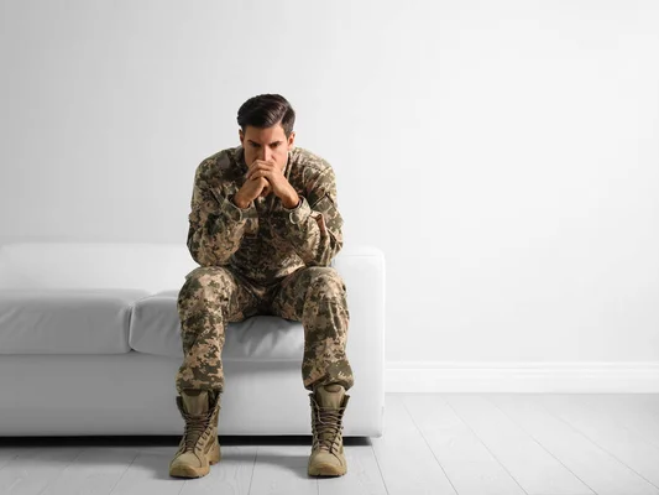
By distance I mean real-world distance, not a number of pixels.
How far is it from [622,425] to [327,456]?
1.18 metres

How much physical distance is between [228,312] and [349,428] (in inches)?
20.2

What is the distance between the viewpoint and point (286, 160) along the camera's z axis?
229cm

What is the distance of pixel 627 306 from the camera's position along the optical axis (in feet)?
11.4

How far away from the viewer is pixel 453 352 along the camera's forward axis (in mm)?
3446

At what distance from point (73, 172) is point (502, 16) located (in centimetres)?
184

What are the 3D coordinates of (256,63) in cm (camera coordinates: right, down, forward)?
(-29, -74, 344)

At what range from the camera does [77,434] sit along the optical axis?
2446 millimetres

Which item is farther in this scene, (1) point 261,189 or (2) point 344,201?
(2) point 344,201

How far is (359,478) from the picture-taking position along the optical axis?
82.5 inches

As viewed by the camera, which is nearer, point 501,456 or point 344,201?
point 501,456

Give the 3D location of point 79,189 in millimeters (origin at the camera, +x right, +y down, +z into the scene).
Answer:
(-1007, -232, 3419)

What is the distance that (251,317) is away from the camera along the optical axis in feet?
7.90

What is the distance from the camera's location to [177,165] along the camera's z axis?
3.43 metres

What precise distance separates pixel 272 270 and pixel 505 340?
139 centimetres

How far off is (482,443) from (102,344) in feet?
3.70

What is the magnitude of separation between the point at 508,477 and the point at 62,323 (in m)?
1.28

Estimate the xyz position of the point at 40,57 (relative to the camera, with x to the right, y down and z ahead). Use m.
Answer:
(-1.17, -0.76, 3.41)

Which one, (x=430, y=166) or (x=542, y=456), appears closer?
(x=542, y=456)

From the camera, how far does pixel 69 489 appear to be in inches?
77.6

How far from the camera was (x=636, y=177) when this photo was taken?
3.47 m
